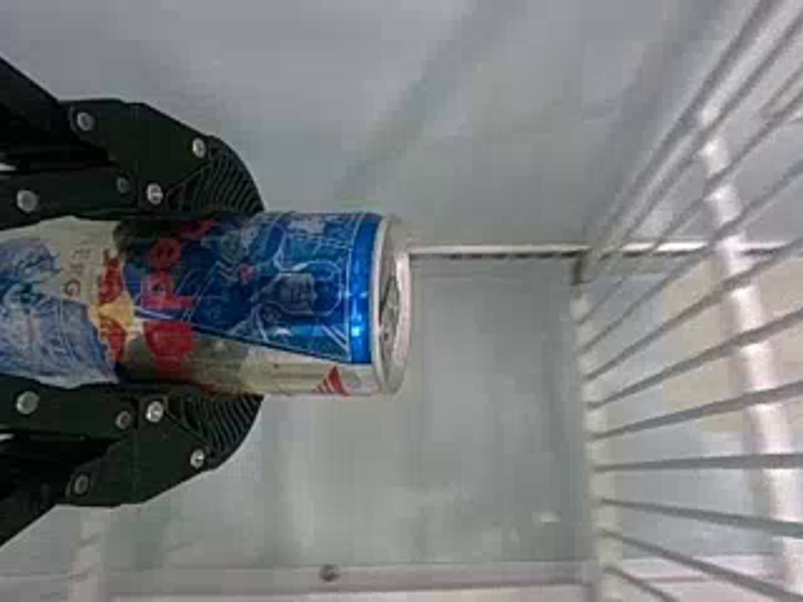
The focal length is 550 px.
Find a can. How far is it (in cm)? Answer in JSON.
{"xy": [252, 304], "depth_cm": 14.1}
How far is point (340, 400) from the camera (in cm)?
33.9
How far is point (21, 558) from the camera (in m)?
0.279
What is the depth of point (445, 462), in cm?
33.1
